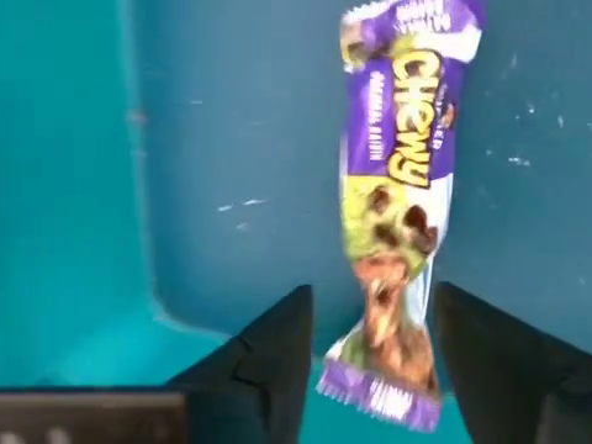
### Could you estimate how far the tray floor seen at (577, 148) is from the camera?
Close to 116 millimetres.

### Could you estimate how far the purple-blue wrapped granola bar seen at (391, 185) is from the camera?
Close to 104 millimetres.

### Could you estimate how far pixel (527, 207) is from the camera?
Close to 127 millimetres.

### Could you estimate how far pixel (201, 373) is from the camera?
Close to 63 millimetres.

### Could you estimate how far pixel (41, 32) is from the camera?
Close to 133 millimetres.

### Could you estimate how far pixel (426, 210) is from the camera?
Close to 104 millimetres.

